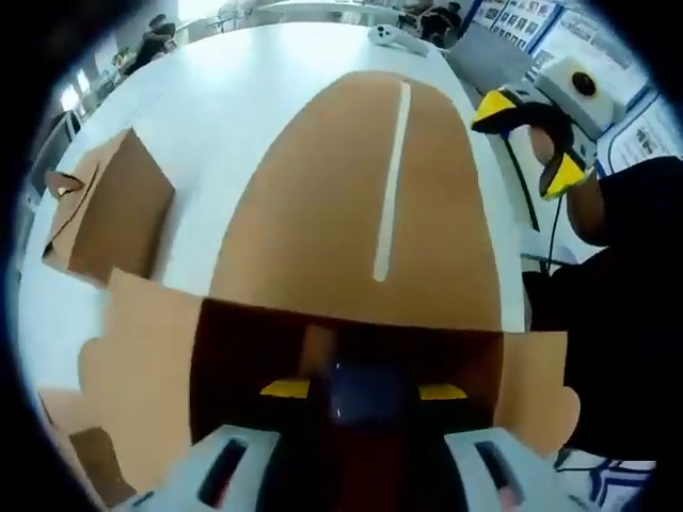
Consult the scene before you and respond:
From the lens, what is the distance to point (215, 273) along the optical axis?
13.0 cm

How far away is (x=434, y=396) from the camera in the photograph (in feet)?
0.278

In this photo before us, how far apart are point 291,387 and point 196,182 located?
177 mm

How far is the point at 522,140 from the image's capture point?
4.025 ft

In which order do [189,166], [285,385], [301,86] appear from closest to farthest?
[285,385]
[189,166]
[301,86]

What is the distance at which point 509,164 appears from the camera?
4.479 feet

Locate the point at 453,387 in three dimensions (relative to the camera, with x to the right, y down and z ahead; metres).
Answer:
(0.044, 0.053, 0.089)

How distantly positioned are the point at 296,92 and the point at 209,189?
158 mm

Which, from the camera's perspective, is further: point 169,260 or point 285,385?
point 169,260

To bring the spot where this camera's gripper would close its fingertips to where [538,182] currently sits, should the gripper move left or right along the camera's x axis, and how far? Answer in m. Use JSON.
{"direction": "right", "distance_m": 1.315}

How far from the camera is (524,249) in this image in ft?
0.930

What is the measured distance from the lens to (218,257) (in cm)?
13.4

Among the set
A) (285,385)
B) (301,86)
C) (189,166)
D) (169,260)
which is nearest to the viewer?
(285,385)

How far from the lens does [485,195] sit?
7.44 inches

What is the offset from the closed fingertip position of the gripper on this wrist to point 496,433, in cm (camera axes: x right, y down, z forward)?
(4.9, 0.3, -7.4)

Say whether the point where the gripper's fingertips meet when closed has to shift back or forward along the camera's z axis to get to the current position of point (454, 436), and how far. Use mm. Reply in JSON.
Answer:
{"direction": "back", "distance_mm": 68}

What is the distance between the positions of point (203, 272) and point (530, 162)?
1980 mm

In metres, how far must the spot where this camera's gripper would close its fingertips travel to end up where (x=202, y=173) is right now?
0.194

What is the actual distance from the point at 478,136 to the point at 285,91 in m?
0.248

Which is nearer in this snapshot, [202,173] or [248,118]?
[202,173]

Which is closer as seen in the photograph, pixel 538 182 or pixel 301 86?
pixel 301 86

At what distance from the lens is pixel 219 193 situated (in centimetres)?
14.5

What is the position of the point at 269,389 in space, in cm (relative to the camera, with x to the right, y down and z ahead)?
(-3.9, 5.1, 8.5)

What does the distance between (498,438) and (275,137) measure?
0.246 meters

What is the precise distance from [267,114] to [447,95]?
267 mm

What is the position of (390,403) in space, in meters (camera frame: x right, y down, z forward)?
(0.015, 0.060, 0.091)

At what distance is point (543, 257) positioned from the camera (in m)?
0.292
